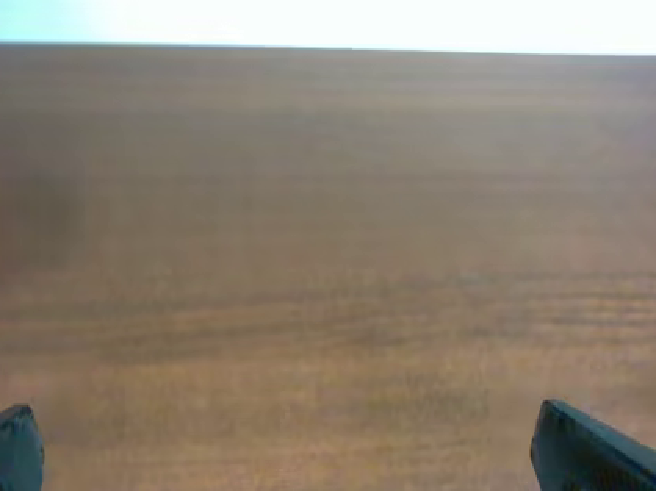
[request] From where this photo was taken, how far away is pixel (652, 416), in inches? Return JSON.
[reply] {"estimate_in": 11.1}
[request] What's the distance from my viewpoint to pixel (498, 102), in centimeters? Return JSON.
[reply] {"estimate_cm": 54.3}
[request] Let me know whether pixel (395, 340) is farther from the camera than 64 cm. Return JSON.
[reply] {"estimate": false}
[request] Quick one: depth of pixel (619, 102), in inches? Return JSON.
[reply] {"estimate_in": 22.6}
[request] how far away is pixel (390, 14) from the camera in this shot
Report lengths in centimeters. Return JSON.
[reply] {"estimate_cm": 59.8}
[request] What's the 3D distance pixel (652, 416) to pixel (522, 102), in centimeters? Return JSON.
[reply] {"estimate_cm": 36.2}
